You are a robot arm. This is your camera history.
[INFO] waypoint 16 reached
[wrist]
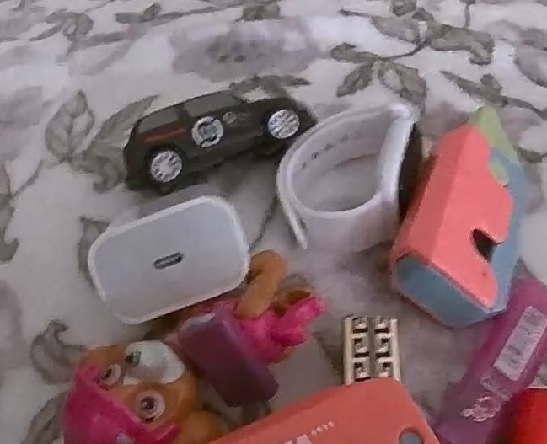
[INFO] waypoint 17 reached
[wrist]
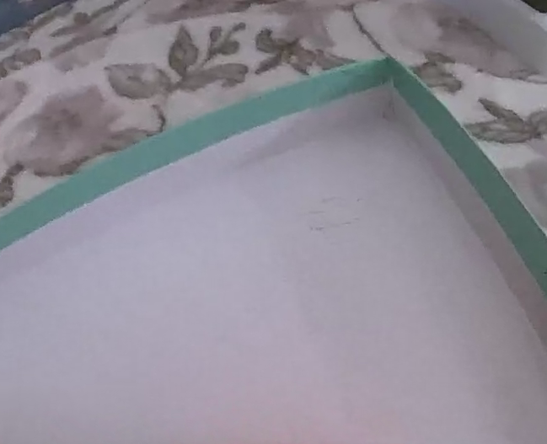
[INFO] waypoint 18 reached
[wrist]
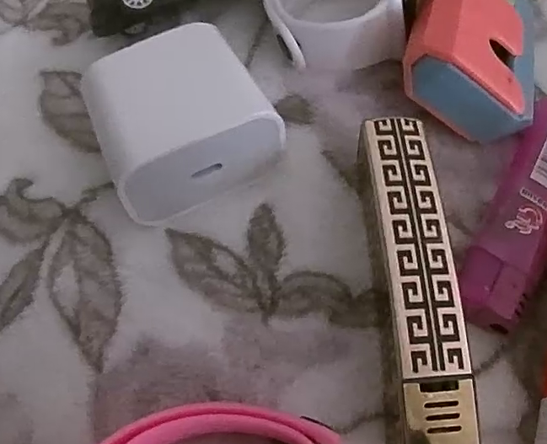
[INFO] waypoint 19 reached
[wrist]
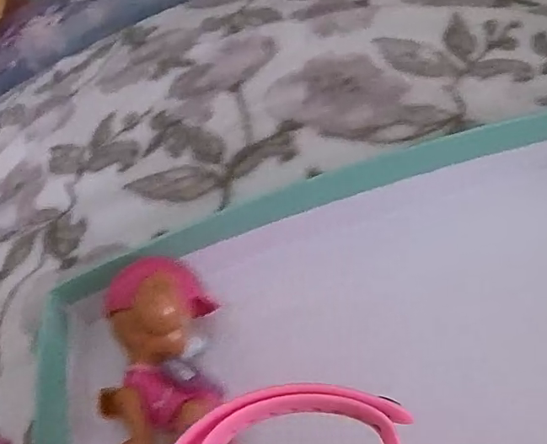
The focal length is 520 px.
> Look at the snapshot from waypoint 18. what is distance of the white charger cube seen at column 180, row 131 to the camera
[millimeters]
around 115 mm
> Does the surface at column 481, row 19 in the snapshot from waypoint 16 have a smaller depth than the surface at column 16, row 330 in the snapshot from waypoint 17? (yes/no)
no
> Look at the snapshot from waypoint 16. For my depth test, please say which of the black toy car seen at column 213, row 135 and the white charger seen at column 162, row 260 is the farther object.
the black toy car
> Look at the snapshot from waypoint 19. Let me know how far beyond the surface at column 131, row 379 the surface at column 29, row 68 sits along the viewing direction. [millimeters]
around 245 mm
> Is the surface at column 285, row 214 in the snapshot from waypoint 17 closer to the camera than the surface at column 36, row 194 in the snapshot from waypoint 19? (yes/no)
yes
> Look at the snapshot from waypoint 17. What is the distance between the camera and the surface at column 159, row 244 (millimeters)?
around 190 mm
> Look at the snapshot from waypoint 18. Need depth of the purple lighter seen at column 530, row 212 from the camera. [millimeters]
around 120 mm
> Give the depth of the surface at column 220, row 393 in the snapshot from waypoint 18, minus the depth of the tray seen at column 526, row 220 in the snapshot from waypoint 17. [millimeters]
-29 mm
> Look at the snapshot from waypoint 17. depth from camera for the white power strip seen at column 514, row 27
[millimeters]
around 218 mm
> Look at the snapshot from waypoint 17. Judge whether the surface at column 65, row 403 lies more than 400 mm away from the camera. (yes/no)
no
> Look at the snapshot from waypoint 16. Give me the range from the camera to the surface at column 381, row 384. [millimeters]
around 102 mm
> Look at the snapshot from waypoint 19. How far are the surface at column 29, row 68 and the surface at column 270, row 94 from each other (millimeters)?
around 263 mm
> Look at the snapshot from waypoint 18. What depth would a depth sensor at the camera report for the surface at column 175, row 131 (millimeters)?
around 115 mm
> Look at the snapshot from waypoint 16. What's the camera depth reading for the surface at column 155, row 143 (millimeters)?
around 175 mm
